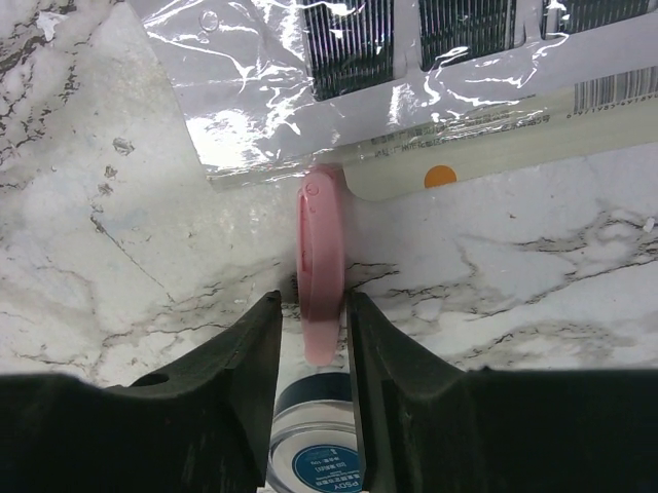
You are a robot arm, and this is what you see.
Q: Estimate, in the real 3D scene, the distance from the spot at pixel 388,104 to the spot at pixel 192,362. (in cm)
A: about 8.3 centimeters
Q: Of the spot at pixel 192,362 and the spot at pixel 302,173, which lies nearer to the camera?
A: the spot at pixel 192,362
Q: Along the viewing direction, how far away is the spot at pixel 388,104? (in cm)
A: about 11.2 centimeters
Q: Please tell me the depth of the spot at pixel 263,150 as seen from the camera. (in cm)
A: about 12.5 centimeters
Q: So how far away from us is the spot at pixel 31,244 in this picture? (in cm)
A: about 15.7 centimeters
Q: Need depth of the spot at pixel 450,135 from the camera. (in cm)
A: about 11.5 centimeters
